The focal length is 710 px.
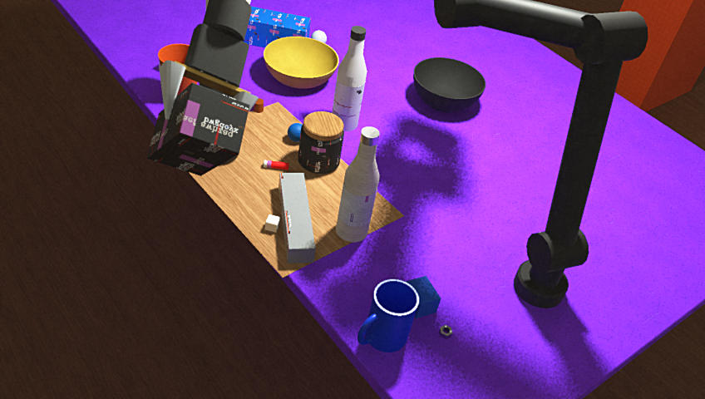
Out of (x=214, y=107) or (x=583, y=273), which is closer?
(x=214, y=107)

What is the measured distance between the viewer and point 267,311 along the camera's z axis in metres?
2.06

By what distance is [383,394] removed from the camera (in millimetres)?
1081

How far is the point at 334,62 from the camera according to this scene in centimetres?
164.1

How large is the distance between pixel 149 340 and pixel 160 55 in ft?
2.77

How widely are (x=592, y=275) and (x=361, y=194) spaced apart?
466mm

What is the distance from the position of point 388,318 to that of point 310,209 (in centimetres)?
34.1

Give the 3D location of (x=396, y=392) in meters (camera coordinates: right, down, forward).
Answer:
(0.068, 0.294, 1.072)

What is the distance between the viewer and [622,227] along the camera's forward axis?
4.659 ft

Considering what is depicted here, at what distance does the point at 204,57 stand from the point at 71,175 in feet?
5.47

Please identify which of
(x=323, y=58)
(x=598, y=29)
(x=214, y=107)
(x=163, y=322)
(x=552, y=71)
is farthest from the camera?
(x=163, y=322)

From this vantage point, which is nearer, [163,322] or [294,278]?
[294,278]

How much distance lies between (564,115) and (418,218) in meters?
0.56

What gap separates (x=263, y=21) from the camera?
5.542 feet

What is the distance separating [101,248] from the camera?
2.15m

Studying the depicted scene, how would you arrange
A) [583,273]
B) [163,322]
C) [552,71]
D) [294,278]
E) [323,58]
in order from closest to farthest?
[294,278] → [583,273] → [323,58] → [552,71] → [163,322]

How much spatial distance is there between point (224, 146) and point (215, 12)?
0.637 ft

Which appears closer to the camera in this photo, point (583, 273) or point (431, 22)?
point (583, 273)

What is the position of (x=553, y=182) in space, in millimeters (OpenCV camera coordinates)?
(425, -36, 1496)

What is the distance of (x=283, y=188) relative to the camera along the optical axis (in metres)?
1.31

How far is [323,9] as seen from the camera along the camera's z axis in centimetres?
190.8

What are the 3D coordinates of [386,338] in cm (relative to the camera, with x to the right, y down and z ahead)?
(5.2, 21.7, 110.0)

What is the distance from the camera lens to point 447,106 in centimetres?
157.3
